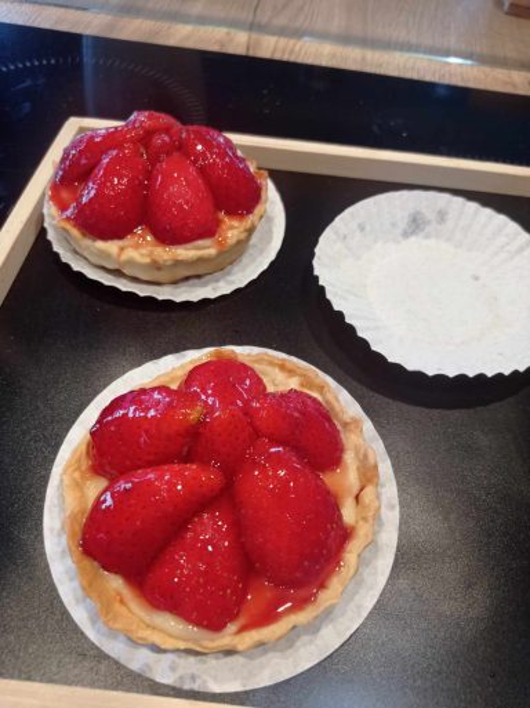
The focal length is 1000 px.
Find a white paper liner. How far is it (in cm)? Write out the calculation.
Location: (253, 659)
Edge pixels: (46, 532), (371, 606)
Size in pixels = √((371 - 46)² + (606 - 532)²) = 333 px
Physical size ≈ 10.7 cm
Depth = focal length × physical size / size in pixels = 1000 × 10.7 / 333 = 32.1 cm
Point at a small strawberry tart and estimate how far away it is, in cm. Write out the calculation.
Location: (221, 504)
Edge pixels: (83, 584), (359, 421)
Size in pixels = √((359 - 83)² + (584 - 421)²) = 321 px
Physical size ≈ 9.9 cm
Depth = focal length × physical size / size in pixels = 1000 × 9.9 / 321 = 30.8 cm
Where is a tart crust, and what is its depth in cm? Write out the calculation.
Location: (173, 628)
Edge pixels: (95, 603), (363, 440)
Size in pixels = √((363 - 95)² + (603 - 440)²) = 314 px
Physical size ≈ 10.1 cm
Depth = focal length × physical size / size in pixels = 1000 × 10.1 / 314 = 32.2 cm
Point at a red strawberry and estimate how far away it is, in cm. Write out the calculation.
Location: (145, 514)
Edge pixels: (89, 555), (210, 467)
Size in pixels = √((210 - 89)² + (555 - 467)²) = 150 px
Physical size ≈ 4.5 cm
Depth = focal length × physical size / size in pixels = 1000 × 4.5 / 150 = 30.0 cm
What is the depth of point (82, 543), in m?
0.314
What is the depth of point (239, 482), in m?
0.306
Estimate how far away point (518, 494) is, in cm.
36.6
